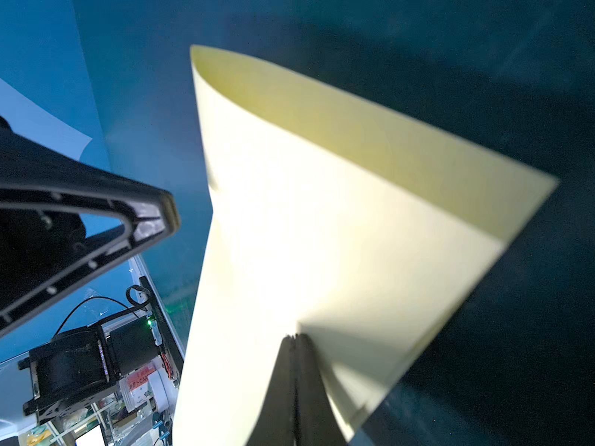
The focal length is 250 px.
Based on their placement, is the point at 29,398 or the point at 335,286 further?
the point at 29,398

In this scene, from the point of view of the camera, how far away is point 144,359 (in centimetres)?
37.1

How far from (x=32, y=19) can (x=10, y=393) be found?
1.490ft

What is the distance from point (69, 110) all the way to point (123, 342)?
0.37 m

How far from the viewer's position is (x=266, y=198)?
74 millimetres

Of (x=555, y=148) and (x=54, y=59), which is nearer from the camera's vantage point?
(x=555, y=148)

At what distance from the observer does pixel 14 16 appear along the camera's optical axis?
12.72 inches

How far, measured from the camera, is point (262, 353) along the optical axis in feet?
0.38

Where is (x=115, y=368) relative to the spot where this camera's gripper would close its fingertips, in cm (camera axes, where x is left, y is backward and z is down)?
(24.6, -24.9, 14.0)

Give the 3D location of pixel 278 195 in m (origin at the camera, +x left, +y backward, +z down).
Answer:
(0.005, -0.070, -0.007)

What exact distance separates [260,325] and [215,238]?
4.4 cm

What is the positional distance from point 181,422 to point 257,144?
6.9 centimetres

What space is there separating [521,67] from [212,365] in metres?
0.10

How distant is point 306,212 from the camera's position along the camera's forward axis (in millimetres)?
66

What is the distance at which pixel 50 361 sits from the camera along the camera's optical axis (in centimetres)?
31.0

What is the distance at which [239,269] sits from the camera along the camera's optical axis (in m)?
0.12

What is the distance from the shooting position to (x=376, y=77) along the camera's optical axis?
50mm

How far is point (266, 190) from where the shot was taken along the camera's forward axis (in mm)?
73

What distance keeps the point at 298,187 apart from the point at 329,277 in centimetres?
2.7

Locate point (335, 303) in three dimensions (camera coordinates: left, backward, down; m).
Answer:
(-0.011, -0.078, 0.023)

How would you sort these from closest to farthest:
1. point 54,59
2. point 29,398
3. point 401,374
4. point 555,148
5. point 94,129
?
point 555,148
point 401,374
point 29,398
point 54,59
point 94,129

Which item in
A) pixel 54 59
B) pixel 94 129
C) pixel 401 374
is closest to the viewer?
pixel 401 374

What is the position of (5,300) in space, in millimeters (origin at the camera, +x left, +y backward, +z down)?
(92, -78, 23)

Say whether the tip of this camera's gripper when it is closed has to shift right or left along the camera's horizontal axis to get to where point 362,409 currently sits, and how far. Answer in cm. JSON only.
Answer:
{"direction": "right", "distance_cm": 2.1}

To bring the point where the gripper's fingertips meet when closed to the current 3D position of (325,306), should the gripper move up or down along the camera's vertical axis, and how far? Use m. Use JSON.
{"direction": "up", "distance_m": 0.021}

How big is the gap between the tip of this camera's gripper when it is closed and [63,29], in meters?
0.54

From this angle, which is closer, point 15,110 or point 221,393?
point 221,393
